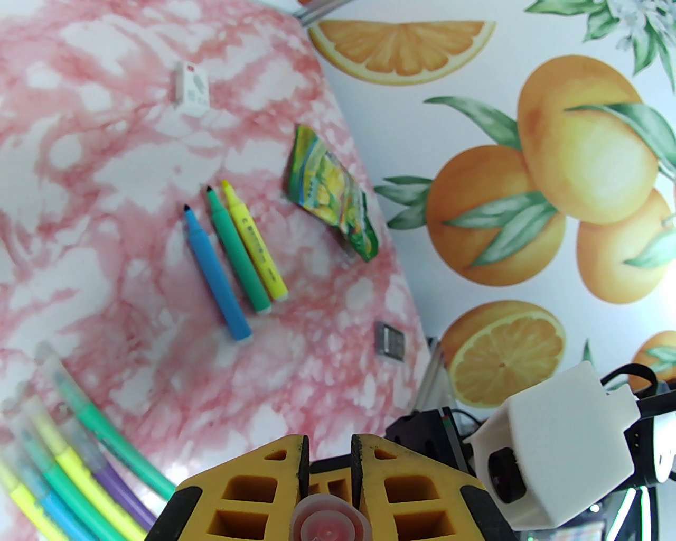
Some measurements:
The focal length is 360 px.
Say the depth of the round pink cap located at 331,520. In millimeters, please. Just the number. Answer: 54
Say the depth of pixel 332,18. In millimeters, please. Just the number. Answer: 562
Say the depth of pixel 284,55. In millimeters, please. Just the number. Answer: 458
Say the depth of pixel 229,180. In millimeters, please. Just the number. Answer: 322
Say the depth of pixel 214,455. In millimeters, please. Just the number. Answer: 239
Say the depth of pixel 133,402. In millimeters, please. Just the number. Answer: 198
